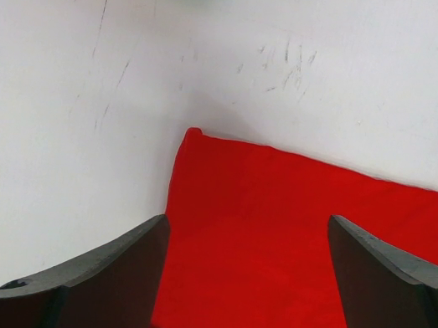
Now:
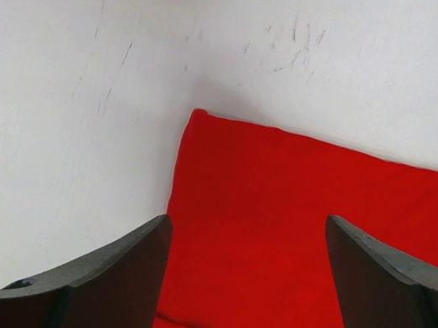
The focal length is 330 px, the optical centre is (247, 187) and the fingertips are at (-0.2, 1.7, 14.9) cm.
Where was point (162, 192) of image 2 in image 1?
[158, 200]
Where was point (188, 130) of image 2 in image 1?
[183, 147]
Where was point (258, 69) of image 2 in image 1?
[251, 88]
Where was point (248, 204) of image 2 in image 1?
[241, 217]
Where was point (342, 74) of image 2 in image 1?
[333, 94]
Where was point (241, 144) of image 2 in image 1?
[235, 161]
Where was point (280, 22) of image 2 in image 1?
[273, 43]
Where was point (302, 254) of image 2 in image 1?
[294, 267]
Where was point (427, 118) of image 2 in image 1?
[416, 137]
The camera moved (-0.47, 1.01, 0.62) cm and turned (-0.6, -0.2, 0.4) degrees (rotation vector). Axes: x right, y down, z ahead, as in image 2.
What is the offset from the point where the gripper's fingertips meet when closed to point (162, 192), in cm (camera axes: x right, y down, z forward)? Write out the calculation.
Same point in image 1: (158, 200)
Lens distortion: small
With the camera's turn undone = (158, 200) rotated by (0.6, 0.2, -0.4) degrees = (159, 197)
Parallax in y = 197 - 192 = 5 px, too small to triangulate
Depth ~ 26.2 cm
Right of the camera = (x - centre x) * depth / focal length = (162 - 247) * 26.2 / 330 = -6.7 cm
Down from the camera = (y - centre y) * depth / focal length = (192 - 187) * 26.2 / 330 = 0.4 cm
From the fingertips = (right, down, depth) - fingertips = (-6.7, 0.4, 26.2) - (-0.2, 1.7, 14.9) = (-6.5, -1.3, 11.3) cm
Between the fingers? no
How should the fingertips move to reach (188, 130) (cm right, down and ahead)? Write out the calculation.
Same point in image 1: (183, 147)
Lens distortion: small
With the camera's turn undone = (183, 147) rotated by (0.6, 0.2, -0.4) degrees = (184, 144)
Parallax in y = 144 - 130 = 14 px
Pixels from centre = 144 - 187 = -43 px
Depth = (focal length * move down - pixels from centre * move ahead) / parallax = (330 * 1.01 - (-43) * 0.62) / 14 = (333.3 - (-26.66)) / 14 = 359.96 / 14 = 25.7 cm
Right of the camera = (x - centre x) * depth / focal length = (188 - 247) * 25.7 / 330 = -4.6 cm
Down from the camera = (y - centre y) * depth / focal length = (130 - 187) * 25.7 / 330 = -4.4 cm
From the fingertips = (right, down, depth) - fingertips = (-4.6, -4.4, 25.7) - (-0.2, 1.7, 14.9) = (-4.4, -6.1, 10.8) cm
Between the fingers? no
